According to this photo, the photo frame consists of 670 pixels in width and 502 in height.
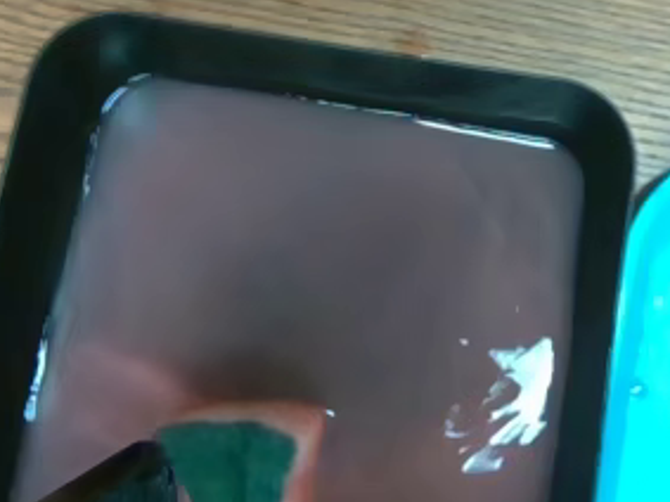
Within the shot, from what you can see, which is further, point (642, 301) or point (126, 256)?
point (126, 256)

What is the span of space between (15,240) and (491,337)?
0.152 meters

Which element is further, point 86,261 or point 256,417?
point 86,261

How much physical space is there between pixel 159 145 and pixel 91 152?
0.076 ft

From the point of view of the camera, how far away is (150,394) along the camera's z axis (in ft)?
0.879

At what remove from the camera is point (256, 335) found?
266mm

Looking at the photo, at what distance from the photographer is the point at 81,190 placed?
0.278 meters

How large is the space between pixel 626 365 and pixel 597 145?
75 mm

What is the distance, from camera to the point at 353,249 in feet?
0.868

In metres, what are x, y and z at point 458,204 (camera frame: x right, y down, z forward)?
(0.043, -0.016, 0.261)

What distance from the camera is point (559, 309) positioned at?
25.2cm

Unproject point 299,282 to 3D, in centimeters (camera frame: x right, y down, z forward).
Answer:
(-1.1, 1.0, 26.6)

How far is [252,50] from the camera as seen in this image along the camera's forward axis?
0.825 feet

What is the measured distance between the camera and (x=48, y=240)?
266 mm

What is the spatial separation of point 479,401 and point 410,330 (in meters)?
0.033

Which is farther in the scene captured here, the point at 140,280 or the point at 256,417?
the point at 140,280

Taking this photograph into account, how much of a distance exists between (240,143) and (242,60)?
0.030m

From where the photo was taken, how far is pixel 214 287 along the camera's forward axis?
270 mm

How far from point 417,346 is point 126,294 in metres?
0.099

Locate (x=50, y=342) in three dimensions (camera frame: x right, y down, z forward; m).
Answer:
(-0.092, 0.030, 0.274)

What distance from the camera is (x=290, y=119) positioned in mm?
272
